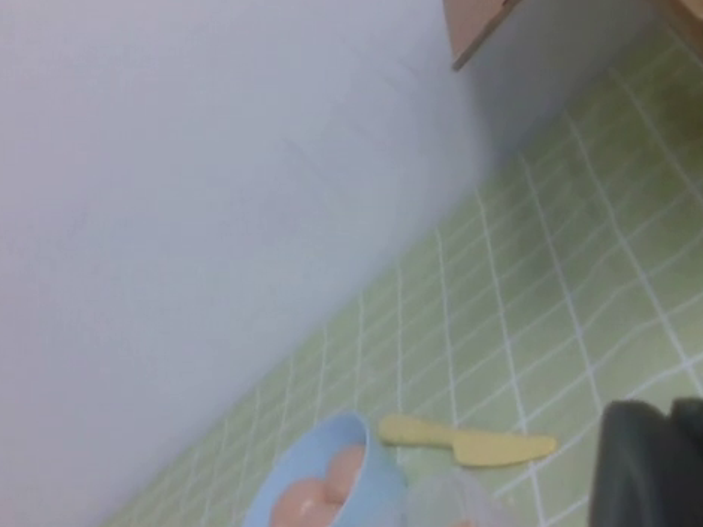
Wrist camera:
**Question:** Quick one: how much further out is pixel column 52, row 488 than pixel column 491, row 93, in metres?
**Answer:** 0.217

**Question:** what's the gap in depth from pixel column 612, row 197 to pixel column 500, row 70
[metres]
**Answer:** 0.141

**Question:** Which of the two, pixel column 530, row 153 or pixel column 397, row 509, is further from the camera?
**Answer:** pixel column 530, row 153

